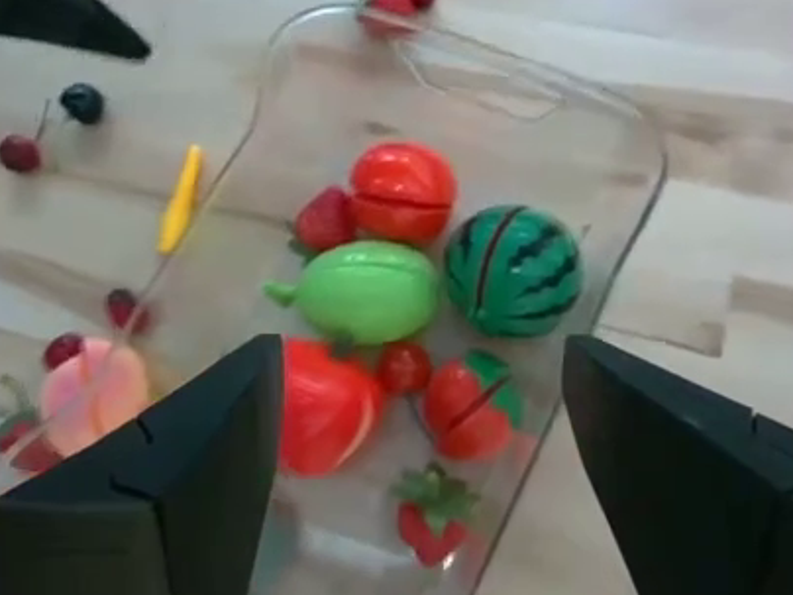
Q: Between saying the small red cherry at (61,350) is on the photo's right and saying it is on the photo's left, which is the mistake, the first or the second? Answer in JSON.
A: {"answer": "the first"}
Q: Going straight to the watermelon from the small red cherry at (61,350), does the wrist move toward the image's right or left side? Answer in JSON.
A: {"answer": "right"}
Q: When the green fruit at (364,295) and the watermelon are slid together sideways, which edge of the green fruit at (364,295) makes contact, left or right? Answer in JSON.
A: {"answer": "right"}
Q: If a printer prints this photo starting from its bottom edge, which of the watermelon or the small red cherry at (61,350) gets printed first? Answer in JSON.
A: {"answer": "the small red cherry"}
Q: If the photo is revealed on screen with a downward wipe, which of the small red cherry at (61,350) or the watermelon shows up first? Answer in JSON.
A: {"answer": "the watermelon"}
